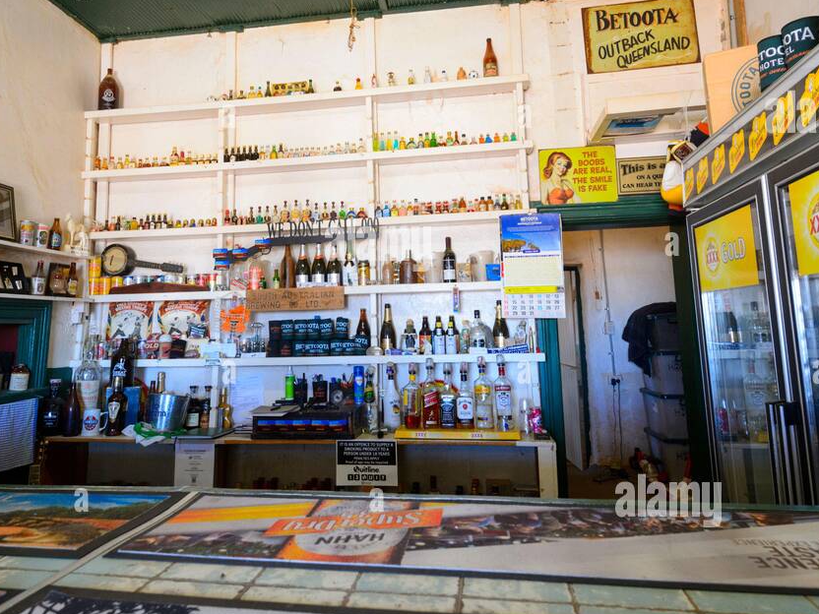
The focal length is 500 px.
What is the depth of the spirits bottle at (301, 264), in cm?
377.5
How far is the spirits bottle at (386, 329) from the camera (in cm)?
366.2
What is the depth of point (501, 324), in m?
3.572
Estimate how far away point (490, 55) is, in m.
3.752
